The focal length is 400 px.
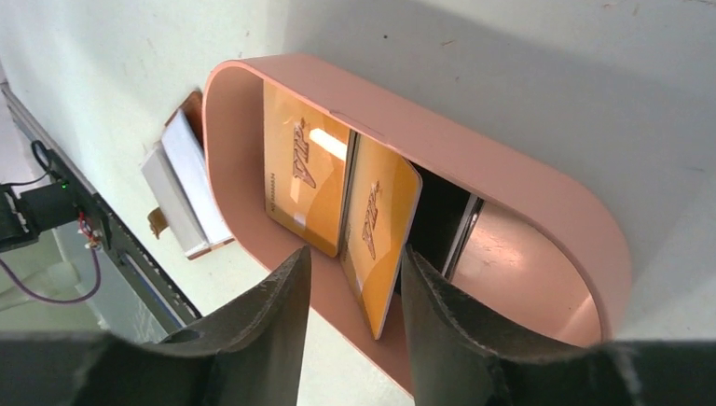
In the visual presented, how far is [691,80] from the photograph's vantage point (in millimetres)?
106

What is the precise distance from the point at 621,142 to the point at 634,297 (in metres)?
0.054

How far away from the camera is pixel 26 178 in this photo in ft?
2.767

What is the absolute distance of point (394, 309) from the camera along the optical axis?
184mm

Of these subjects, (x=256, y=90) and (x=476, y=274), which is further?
(x=256, y=90)

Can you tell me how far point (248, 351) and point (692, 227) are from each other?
0.424 feet

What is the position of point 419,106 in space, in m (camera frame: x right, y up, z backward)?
(0.025, 0.039, -0.163)

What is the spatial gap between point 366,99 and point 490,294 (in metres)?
0.094

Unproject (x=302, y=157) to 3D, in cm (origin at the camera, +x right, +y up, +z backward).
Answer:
(-2.6, 2.1, -18.6)

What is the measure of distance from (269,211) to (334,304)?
0.066 meters

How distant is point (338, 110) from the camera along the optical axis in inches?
5.46

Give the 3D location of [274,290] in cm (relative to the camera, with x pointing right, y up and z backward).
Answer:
(-2.1, -2.2, -10.0)

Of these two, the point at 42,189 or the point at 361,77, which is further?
the point at 42,189

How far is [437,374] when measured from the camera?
78mm

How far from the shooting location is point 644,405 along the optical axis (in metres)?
0.029

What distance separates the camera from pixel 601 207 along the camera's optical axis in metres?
0.129

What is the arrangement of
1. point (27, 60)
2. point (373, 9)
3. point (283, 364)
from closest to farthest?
point (283, 364)
point (373, 9)
point (27, 60)

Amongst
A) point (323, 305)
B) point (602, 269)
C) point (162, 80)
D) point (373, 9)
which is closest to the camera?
point (602, 269)

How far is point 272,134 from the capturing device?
19.4 centimetres

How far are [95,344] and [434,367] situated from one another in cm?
6.5

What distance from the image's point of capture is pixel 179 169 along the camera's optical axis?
316mm

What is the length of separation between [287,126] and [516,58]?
0.100 meters

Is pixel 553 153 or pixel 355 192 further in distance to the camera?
pixel 355 192
